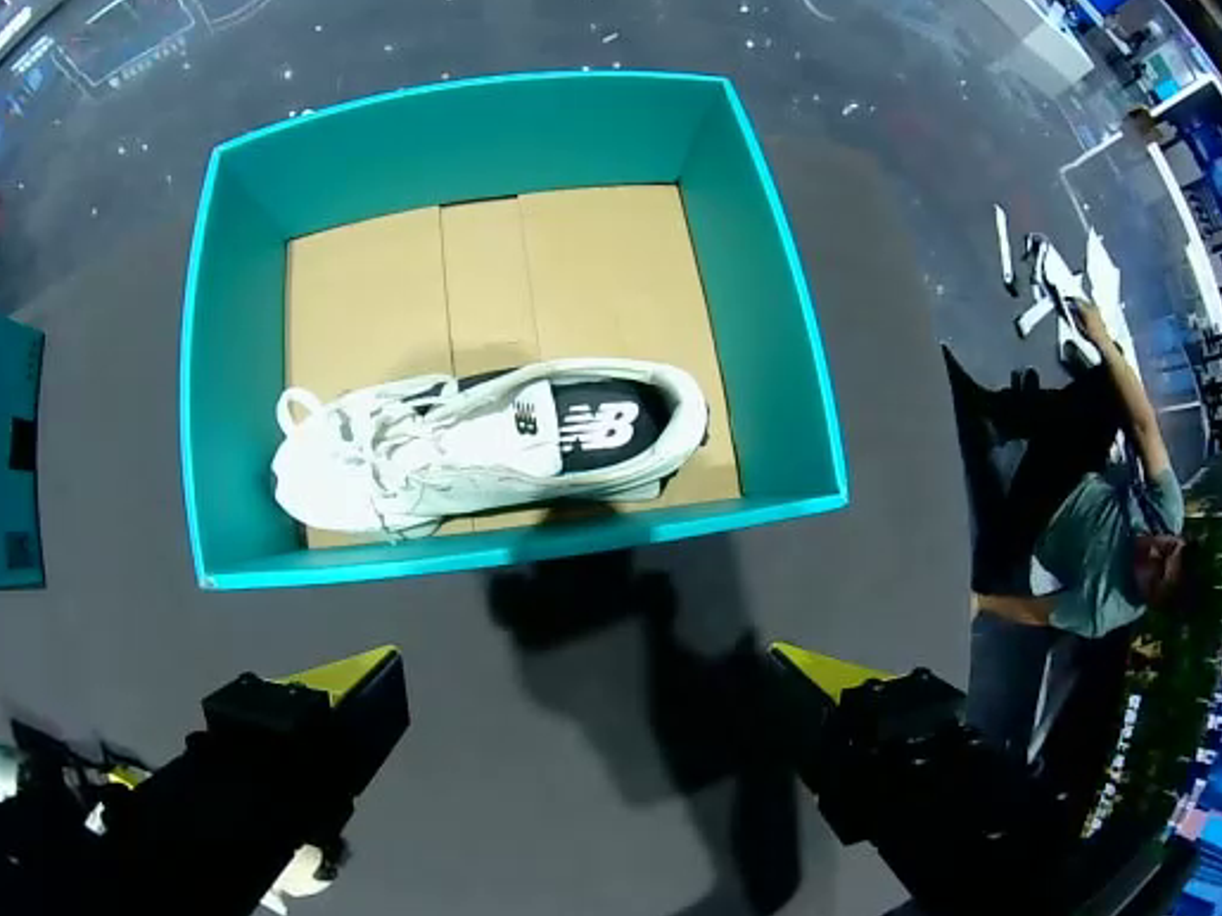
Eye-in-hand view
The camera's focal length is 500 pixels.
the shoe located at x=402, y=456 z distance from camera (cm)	27.8
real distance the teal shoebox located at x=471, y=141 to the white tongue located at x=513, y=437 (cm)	23.0
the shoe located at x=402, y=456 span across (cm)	7.4
